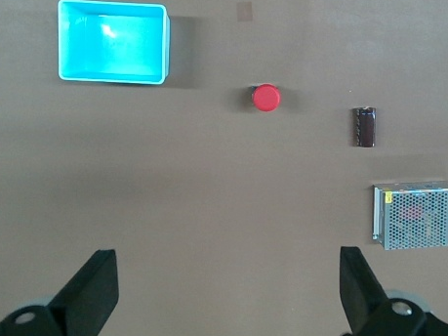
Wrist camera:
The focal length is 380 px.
[INFO] fingertip aim correction toward the red button near (265, 96) (cm): 2.5 to the right and 5.6 up
[INFO] end effector approach distance the red button near (265, 96) (cm): 37.0
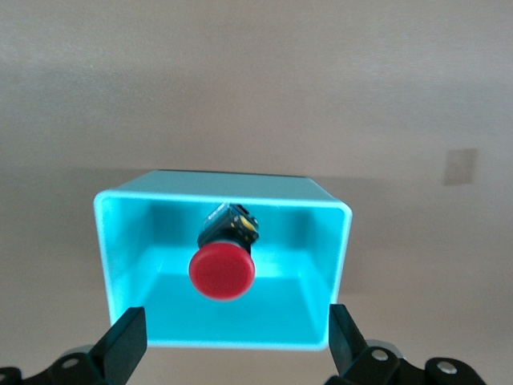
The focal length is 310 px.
[INFO] fingertip aim correction toward the red button near (221, 268) (cm): 1.1 to the left and 2.1 up
[INFO] end effector approach distance the red button near (221, 268) (cm): 1.2
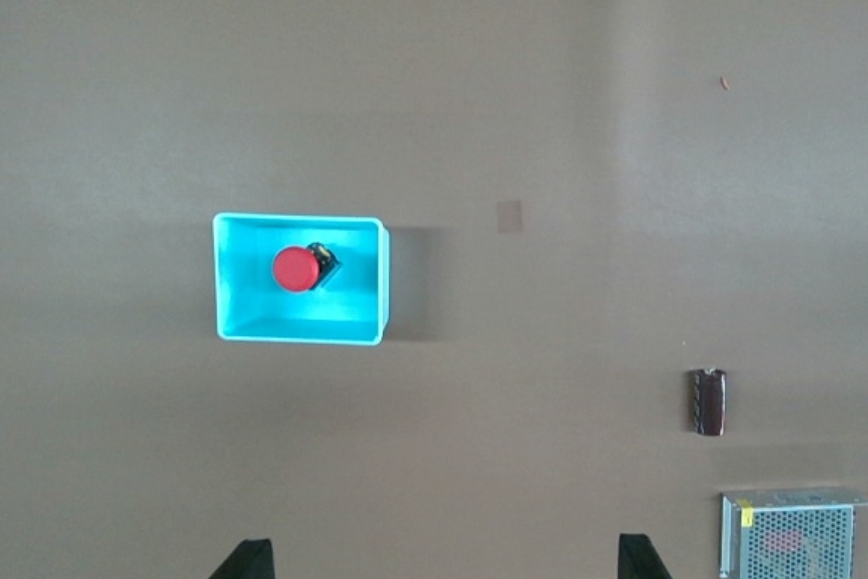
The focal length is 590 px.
[INFO] fingertip aim correction toward the red button near (296, 267) (cm): 14.9 to the left and 8.6 up
[INFO] end effector approach distance the red button near (296, 267) (cm): 32.8
